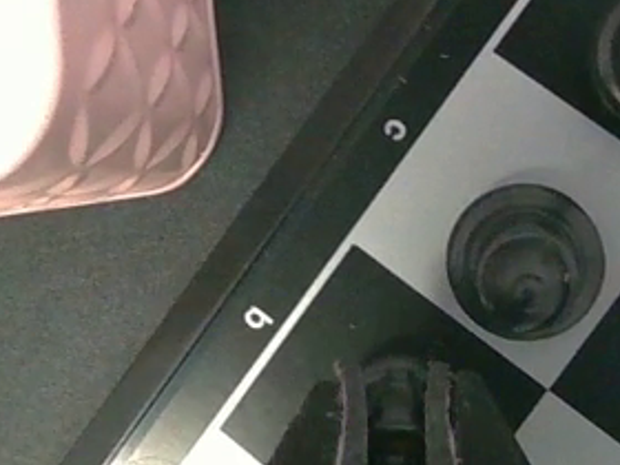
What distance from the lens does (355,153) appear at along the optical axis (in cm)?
11.7

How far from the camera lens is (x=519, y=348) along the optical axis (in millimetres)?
113

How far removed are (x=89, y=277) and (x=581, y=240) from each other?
0.257ft

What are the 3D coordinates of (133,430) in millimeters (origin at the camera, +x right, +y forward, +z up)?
(-24, 125, -27)

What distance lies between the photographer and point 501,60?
11.2 centimetres

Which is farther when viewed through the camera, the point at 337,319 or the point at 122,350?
the point at 122,350

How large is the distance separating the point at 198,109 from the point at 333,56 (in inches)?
0.89

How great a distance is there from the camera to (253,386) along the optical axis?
0.121 m

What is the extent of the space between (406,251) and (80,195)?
0.045m

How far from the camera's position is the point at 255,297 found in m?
0.121

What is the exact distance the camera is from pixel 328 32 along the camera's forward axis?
0.132m

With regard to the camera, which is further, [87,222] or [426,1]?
[87,222]

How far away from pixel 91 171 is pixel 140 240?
0.035 meters

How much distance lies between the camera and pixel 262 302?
0.120 meters

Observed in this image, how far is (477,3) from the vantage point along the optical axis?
11.2 centimetres

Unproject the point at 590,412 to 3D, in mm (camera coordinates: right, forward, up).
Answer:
(36, 112, -23)

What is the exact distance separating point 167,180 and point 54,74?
0.044 metres

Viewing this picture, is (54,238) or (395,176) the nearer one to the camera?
(395,176)

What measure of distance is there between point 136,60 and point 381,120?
33mm

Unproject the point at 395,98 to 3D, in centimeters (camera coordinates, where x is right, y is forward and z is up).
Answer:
(1.2, 11.5, 1.8)

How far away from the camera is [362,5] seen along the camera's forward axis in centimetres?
13.1
